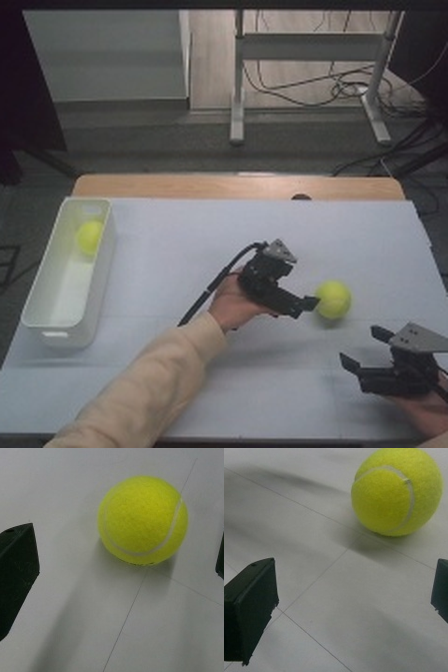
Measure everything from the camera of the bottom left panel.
Planning a pinch grasp: is the yellow tennis ball at (142, 521) narrower than the 10 cm finger gap? Return a boolean. true
The yellow tennis ball at (142, 521) — depth, in cm? approximately 13.5 cm
